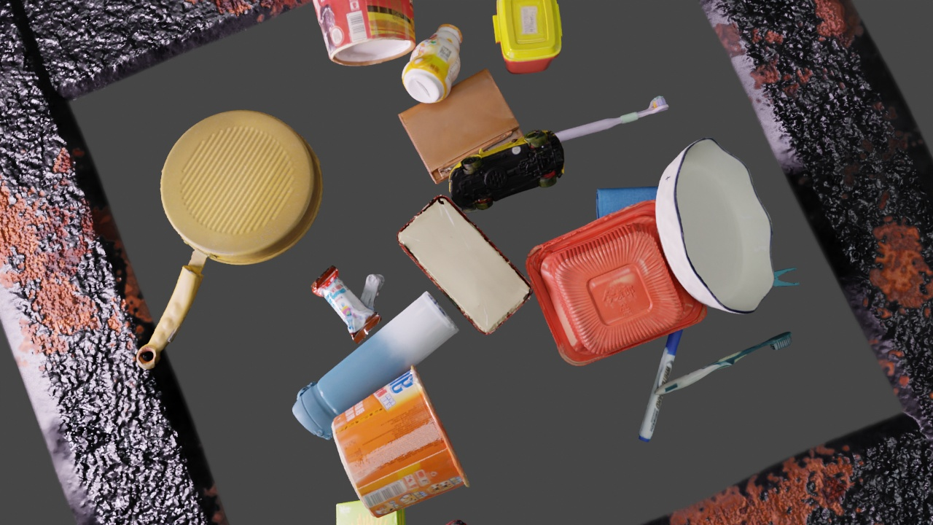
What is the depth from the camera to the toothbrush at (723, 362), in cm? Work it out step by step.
Opposite edges: (654, 392), (791, 337)
Actual size across the view ≈ 18.1 cm
Size in the image = √((791 - 654)² + (392 - 337)²) = 148 px
Focal length ≈ 670 px
Distance from the camera = focal length × actual size / size in the image = 670 × 18.1 / 148 = 81.9 cm
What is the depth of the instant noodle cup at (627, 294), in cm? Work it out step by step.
Opposite edges: (561, 356), (697, 300)
Actual size across the view ≈ 17.4 cm
Size in the image = √((697 - 561)² + (356 - 300)²) = 147 px
Distance from the camera = focal length × actual size / size in the image = 670 × 17.4 / 147 = 79.3 cm
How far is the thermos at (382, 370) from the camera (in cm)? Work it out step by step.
Opposite edges: (302, 426), (442, 308)
Actual size across the view ≈ 22.3 cm
Size in the image = √((442 - 302)² + (426 - 308)²) = 183 px
Distance from the camera = focal length × actual size / size in the image = 670 × 22.3 / 183 = 81.6 cm
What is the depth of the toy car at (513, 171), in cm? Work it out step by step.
Opposite edges: (449, 190), (564, 150)
Actual size across the view ≈ 15.2 cm
Size in the image = √((564 - 449)² + (190 - 150)²) = 122 px
Distance from the camera = focal length × actual size / size in the image = 670 × 15.2 / 122 = 83.5 cm
